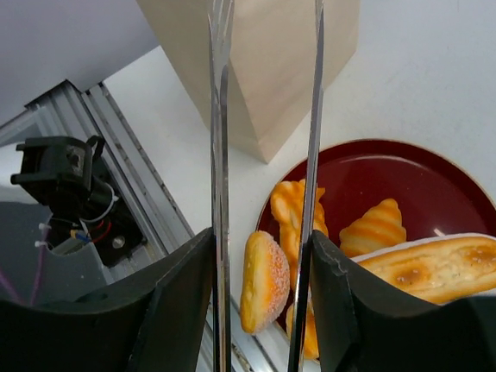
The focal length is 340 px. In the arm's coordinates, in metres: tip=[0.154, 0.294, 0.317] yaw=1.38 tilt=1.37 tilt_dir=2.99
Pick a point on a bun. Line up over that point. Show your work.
Bun: at (265, 290)
Spot straight below the gripper: (315, 326)
Error right in the picture ≈ -0.045 m
Error up in the picture ≈ 0.025 m
Picture right, in the arm's axes = (cos(yaw), sin(yaw)) = (cos(1.38), sin(1.38)) = (0.190, 0.982)
Picture up, in the arm's axes = (-sin(yaw), cos(yaw)) = (-0.982, 0.190)
Move = error right × picture right + error up × picture up = -0.045 × (0.190, 0.982) + 0.025 × (-0.982, 0.190) = (-0.033, -0.039) m
Target = tip + move = (0.154, 0.294) + (-0.033, -0.039) = (0.121, 0.255) m
Length of the move = √((-0.033)² + (-0.039)²) = 0.051 m
Already lined up (within 0.02 m)? 0.051 ≥ 0.02, so no
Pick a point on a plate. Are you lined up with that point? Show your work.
Plate: at (361, 173)
Spot straight below the gripper: (315, 326)
Error right in the picture ≈ 0.074 m
Error up in the picture ≈ 0.201 m
Picture right, in the arm's axes = (cos(yaw), sin(yaw)) = (cos(1.38), sin(1.38)) = (0.190, 0.982)
Picture up, in the arm's axes = (-sin(yaw), cos(yaw)) = (-0.982, 0.190)
Move = error right × picture right + error up × picture up = 0.074 × (0.190, 0.982) + 0.201 × (-0.982, 0.190) = (-0.183, 0.111) m
Target = tip + move = (0.154, 0.294) + (-0.183, 0.111) = (-0.029, 0.405) m
Length of the move = √((-0.183)² + 0.111²) = 0.214 m
Lined up (within 0.02 m)? 0.214 ≥ 0.02, so no
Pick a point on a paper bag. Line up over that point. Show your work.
Paper bag: at (274, 31)
Spot straight below the gripper: (315, 326)
Error right in the picture ≈ -0.012 m
Error up in the picture ≈ 0.257 m
Picture right, in the arm's axes = (cos(yaw), sin(yaw)) = (cos(1.38), sin(1.38)) = (0.190, 0.982)
Picture up, in the arm's axes = (-sin(yaw), cos(yaw)) = (-0.982, 0.190)
Move = error right × picture right + error up × picture up = -0.012 × (0.190, 0.982) + 0.257 × (-0.982, 0.190) = (-0.255, 0.037) m
Target = tip + move = (0.154, 0.294) + (-0.255, 0.037) = (-0.101, 0.331) m
Length of the move = √((-0.255)² + 0.037²) = 0.258 m
Already lined up (within 0.02 m)? 0.258 ≥ 0.02, so no
